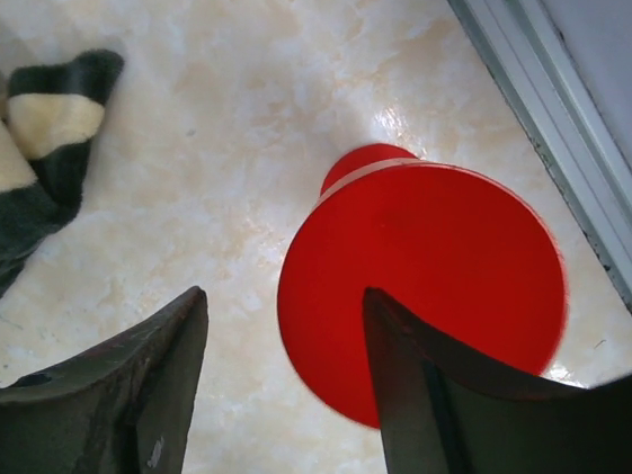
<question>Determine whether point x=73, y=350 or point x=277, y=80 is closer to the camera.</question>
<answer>Point x=277, y=80</answer>
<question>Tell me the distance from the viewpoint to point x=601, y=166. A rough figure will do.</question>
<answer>289 mm</answer>
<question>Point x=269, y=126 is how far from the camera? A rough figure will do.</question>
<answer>277 mm</answer>
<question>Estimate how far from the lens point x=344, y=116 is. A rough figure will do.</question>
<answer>275 mm</answer>
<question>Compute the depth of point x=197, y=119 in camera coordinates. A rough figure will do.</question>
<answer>278 mm</answer>
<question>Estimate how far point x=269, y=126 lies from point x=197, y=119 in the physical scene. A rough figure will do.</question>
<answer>46 mm</answer>
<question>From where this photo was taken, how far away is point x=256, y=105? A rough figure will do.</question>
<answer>274 mm</answer>
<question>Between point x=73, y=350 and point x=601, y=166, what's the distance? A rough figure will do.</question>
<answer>390 mm</answer>
